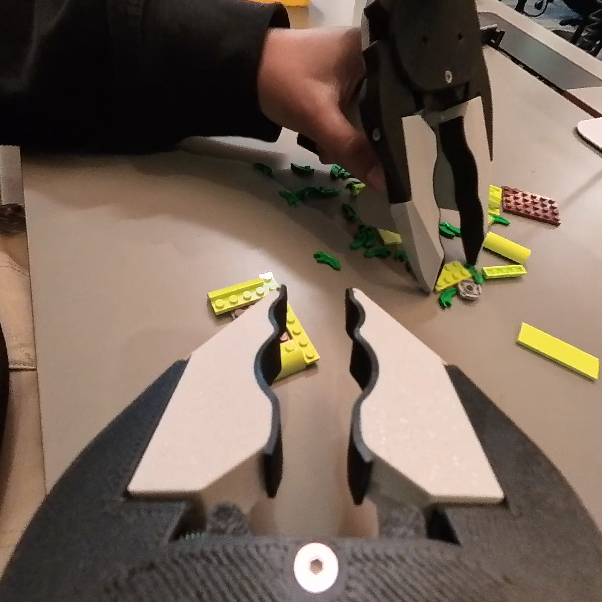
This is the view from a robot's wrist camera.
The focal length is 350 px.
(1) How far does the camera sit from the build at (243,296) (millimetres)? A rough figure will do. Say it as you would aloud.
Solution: two hundred four millimetres
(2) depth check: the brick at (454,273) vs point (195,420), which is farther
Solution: the brick at (454,273)
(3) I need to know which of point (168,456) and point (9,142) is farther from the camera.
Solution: point (9,142)
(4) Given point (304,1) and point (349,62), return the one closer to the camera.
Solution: point (349,62)
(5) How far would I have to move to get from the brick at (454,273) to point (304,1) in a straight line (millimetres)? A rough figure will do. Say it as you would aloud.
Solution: four hundred eighty-eight millimetres
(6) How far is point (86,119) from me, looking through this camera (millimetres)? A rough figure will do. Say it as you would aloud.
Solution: two hundred fifty-six millimetres
